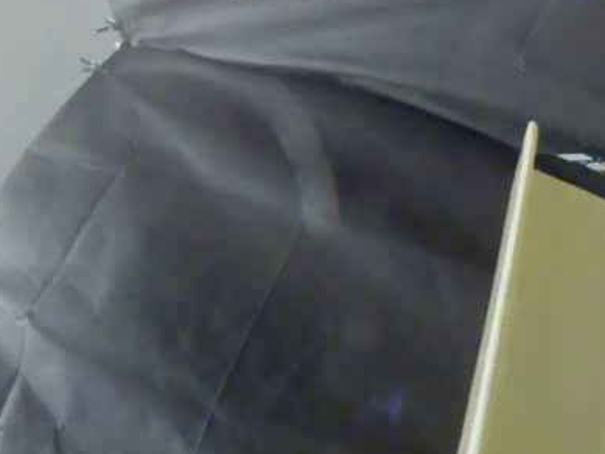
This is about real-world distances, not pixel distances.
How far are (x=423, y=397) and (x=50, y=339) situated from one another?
0.616 meters

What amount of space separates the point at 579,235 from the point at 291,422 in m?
0.550

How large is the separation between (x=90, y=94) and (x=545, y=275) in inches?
45.40

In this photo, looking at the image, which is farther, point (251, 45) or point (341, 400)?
point (251, 45)

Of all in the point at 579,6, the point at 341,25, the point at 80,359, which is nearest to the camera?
the point at 579,6

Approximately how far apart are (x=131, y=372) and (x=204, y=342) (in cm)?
13.0

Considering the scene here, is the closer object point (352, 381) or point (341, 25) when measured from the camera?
point (352, 381)

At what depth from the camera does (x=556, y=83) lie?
2.443ft

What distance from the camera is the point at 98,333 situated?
0.764m

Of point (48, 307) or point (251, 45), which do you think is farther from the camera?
point (251, 45)

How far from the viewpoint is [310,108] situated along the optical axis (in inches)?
37.23

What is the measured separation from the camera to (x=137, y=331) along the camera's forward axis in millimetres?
755

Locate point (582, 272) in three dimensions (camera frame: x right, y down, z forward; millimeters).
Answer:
(117, 20, 192)

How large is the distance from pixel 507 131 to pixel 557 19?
0.284 meters

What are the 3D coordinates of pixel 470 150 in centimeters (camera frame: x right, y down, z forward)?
(28.2, -16.0, 84.5)

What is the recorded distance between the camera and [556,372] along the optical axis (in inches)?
6.32

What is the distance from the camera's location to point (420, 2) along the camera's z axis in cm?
76.0

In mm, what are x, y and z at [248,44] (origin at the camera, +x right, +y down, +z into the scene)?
(-137, -441, 1020)

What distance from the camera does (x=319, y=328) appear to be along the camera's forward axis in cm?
71.2

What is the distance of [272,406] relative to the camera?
0.662 metres

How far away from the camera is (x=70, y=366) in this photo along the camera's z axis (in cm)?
74.3

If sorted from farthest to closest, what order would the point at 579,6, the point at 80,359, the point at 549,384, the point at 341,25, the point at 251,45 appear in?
the point at 251,45, the point at 341,25, the point at 80,359, the point at 579,6, the point at 549,384

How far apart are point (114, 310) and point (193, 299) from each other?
14.2cm
